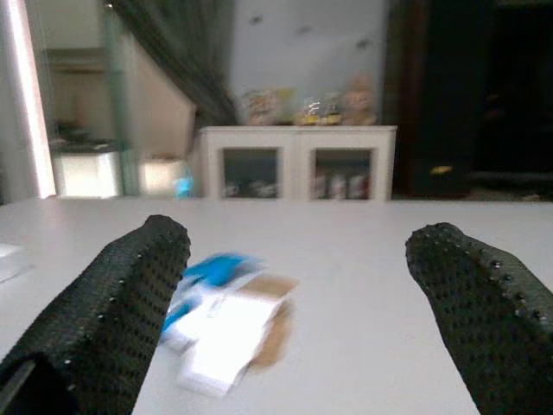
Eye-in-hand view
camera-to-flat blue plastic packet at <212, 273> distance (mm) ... 369
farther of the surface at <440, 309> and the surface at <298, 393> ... surface at <298, 393>
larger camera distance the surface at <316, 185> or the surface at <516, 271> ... surface at <316, 185>
